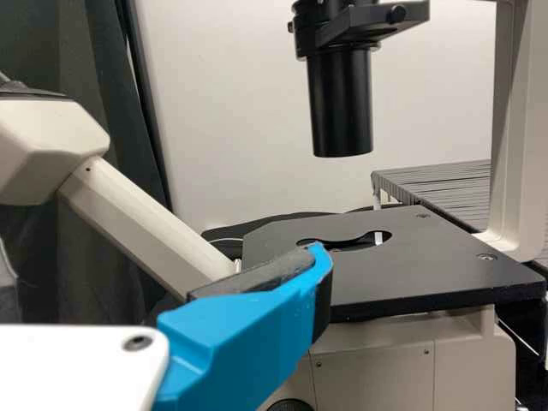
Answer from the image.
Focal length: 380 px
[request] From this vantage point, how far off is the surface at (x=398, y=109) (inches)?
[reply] 43in
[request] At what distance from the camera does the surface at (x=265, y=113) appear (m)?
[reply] 1.12m
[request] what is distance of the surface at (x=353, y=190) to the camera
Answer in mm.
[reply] 1166mm
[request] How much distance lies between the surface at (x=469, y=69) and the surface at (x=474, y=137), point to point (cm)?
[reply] 19cm
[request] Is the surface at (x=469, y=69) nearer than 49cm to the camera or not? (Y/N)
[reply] N
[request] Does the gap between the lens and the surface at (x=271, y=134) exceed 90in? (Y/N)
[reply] N
